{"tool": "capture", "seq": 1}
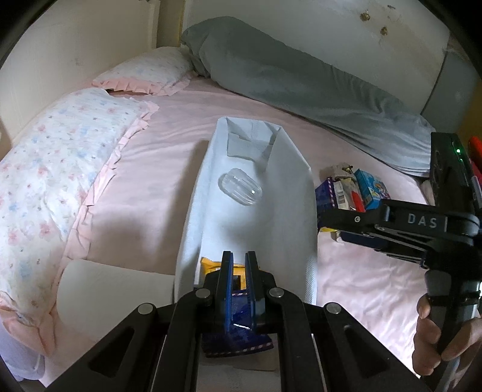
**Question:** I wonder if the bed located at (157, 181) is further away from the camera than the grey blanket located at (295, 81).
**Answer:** No

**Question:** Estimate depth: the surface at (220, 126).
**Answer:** The depth is 28.3 centimeters.

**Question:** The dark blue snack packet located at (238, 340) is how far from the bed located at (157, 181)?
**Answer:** Roughly 28.0 centimeters in a straight line.

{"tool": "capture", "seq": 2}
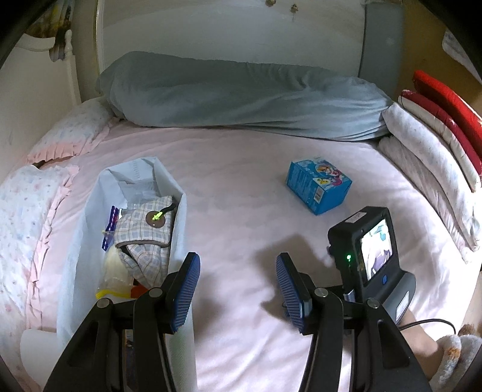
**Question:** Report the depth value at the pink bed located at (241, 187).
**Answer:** About 36.4 centimeters.

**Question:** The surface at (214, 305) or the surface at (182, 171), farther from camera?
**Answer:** The more distant is the surface at (182, 171).

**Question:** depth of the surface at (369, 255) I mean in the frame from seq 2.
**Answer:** The surface at (369, 255) sits about 12.9 centimeters away.

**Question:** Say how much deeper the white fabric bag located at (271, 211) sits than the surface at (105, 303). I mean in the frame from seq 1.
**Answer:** Estimated 15.7 centimeters.

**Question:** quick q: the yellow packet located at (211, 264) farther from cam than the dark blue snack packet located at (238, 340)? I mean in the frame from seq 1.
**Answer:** Yes

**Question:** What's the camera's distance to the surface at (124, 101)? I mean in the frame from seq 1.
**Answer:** I'd say 36.6 centimeters.

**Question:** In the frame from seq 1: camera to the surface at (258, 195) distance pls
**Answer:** Looks like 31.9 centimeters.

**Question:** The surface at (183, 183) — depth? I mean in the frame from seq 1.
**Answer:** About 31.3 centimeters.

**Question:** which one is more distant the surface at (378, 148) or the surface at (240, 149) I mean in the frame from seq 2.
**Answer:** The surface at (378, 148) is the farther one.

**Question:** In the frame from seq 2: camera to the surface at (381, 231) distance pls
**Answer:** 13.9 centimeters or so.

